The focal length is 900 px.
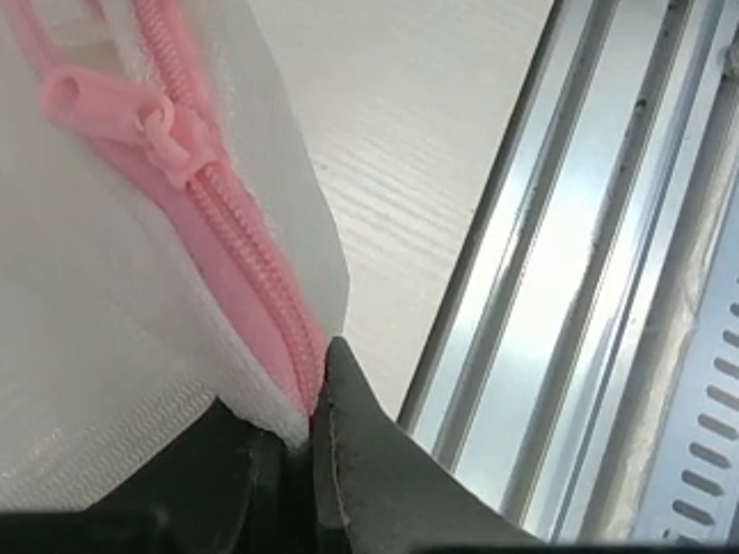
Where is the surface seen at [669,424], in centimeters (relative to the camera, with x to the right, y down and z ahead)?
(10.6, 5.3, 33.1)

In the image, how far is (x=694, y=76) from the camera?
1.159 feet

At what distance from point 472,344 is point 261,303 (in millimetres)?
200

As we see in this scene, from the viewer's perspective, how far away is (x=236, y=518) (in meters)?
0.07

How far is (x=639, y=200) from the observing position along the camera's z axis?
0.34 metres

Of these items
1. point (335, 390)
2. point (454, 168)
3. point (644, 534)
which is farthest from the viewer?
point (454, 168)

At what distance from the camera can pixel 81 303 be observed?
0.26 metres

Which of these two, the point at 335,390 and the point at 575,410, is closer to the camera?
the point at 335,390

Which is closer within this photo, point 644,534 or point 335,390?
point 644,534

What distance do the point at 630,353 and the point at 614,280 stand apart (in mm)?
27

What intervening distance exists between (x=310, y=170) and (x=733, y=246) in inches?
6.62

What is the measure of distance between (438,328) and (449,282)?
16mm

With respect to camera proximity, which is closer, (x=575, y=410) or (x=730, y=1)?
(x=575, y=410)

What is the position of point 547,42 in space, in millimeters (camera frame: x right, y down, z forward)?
(65, -87, 334)

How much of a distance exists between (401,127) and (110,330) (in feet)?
0.40

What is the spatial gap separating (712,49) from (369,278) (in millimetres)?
170

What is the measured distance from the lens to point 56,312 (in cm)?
26.0

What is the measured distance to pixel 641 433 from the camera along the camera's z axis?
0.33m

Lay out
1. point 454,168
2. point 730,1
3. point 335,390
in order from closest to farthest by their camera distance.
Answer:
point 335,390 → point 454,168 → point 730,1

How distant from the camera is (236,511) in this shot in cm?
7.8

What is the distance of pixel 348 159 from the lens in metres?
0.30

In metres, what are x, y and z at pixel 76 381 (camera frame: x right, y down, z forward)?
(-0.087, 0.031, 0.260)

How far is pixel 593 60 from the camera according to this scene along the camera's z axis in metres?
0.34
